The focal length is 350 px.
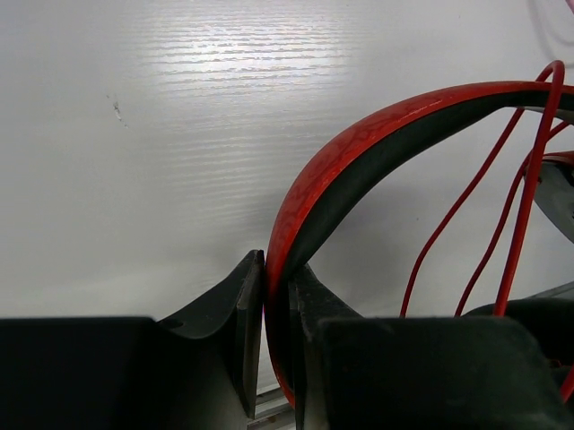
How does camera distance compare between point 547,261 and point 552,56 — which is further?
point 547,261

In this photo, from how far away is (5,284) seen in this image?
17.9 centimetres

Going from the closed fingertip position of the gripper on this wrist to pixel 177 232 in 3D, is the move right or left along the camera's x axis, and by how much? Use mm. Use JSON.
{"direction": "left", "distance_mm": 60}

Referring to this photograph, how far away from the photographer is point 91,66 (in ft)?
0.59

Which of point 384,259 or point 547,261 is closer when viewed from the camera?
point 384,259

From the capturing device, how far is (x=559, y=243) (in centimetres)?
32.6

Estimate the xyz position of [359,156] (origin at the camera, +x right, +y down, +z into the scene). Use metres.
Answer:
(0.020, -0.019, 0.103)

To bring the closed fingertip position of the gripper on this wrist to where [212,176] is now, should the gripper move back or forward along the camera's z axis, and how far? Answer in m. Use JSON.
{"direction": "forward", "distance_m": 0.060}

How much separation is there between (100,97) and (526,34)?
1.058 feet

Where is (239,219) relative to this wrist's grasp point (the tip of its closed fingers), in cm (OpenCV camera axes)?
(-2.5, -1.6, 6.9)

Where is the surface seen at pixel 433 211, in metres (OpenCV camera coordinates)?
(0.111, -0.006, 0.270)

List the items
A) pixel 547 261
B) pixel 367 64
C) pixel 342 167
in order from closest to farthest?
pixel 342 167 → pixel 367 64 → pixel 547 261

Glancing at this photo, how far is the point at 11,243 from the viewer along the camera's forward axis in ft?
0.58

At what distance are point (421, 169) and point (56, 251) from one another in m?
0.24

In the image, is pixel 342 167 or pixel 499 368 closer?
pixel 499 368

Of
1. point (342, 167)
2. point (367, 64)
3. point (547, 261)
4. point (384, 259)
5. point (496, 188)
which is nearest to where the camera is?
point (342, 167)

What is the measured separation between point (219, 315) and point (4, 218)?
0.16 m

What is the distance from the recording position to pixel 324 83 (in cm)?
22.8

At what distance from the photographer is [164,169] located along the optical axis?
0.655ft

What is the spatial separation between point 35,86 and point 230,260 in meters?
0.14

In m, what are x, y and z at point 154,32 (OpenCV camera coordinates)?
(-0.074, -0.102, 0.190)

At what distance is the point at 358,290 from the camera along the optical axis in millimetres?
254

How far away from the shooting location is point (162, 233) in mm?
203

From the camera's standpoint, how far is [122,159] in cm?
19.1

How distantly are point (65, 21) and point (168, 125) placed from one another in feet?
0.23

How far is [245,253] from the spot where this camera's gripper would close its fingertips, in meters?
0.08

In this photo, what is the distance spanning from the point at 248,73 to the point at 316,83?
44 mm
